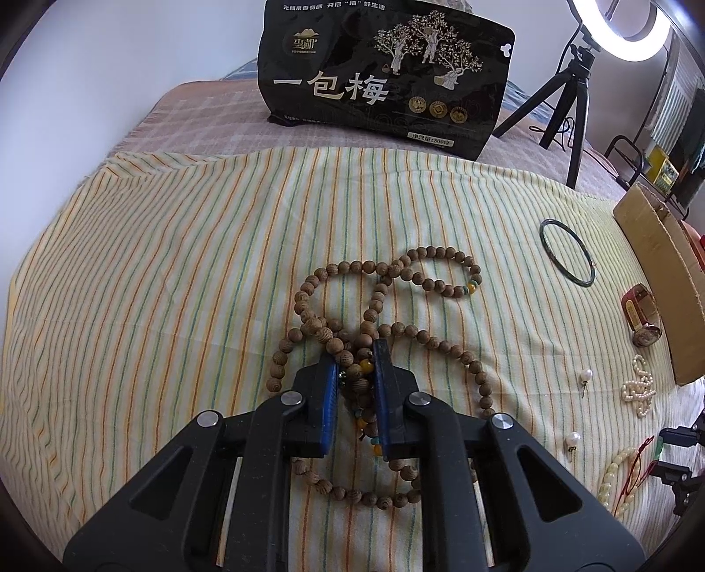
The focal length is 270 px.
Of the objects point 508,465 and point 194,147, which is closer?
point 508,465

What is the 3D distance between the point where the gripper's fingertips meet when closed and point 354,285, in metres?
0.031

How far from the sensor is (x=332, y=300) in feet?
0.435

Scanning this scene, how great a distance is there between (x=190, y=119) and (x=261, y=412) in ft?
1.149

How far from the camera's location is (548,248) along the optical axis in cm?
17.1

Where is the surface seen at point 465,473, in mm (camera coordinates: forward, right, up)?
(45, 25, -44)

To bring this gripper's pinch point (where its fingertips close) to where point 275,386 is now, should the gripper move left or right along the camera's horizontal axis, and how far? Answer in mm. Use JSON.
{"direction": "left", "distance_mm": 33}

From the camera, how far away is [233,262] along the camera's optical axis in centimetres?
13.8

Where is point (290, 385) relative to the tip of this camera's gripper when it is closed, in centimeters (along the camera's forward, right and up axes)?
(-2.3, -2.7, -1.2)

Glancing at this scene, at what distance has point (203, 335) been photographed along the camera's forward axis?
0.374ft

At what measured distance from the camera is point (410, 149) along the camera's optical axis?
23.2 cm

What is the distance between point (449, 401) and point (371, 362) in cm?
4.2

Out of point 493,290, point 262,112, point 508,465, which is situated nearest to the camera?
point 508,465

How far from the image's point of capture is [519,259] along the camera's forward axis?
6.47 inches

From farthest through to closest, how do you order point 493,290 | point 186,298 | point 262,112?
point 262,112 > point 493,290 > point 186,298

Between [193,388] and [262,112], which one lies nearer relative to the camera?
[193,388]

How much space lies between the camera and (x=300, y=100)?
22.0 cm

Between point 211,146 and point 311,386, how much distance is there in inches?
9.27

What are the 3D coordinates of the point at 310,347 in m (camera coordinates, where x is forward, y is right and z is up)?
(0.118, -0.019, -0.032)

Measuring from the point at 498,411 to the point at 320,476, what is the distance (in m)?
0.087

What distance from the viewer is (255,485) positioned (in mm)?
42

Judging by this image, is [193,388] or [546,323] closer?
[193,388]

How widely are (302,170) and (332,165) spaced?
2.3 centimetres

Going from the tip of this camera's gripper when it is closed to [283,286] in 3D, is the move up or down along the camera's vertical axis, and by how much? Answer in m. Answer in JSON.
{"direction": "up", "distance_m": 0.030}

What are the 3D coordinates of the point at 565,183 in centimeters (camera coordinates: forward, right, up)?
(26.2, 28.0, 12.4)

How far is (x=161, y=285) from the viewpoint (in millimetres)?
124
